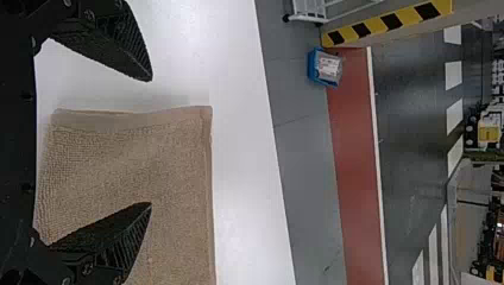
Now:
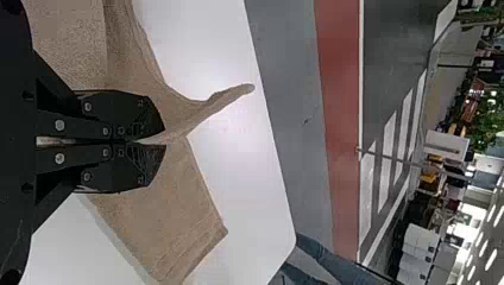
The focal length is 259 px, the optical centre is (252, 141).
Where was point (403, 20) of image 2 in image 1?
[417, 160]
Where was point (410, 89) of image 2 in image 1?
[434, 226]
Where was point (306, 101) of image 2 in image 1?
[326, 245]
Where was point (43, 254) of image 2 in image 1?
out of view
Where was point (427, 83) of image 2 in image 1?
[450, 219]
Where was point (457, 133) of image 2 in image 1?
[498, 279]
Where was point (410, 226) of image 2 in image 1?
out of view
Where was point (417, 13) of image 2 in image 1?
[429, 153]
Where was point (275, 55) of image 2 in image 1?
[296, 199]
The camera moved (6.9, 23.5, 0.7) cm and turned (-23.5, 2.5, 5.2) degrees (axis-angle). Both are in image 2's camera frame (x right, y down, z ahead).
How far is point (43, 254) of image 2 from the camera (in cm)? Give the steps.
In image 1: out of view, so can't triangulate
Depth ≈ 32.5 cm
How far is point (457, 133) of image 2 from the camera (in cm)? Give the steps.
In image 1: (498, 279)
Lens distortion: small
Without the rotation = (498, 279) rotated by (23.5, -2.5, -5.2) degrees = (460, 141)
Parallax in y = 141 - 133 = 8 px, too small to triangulate
Depth ≈ 765.8 cm
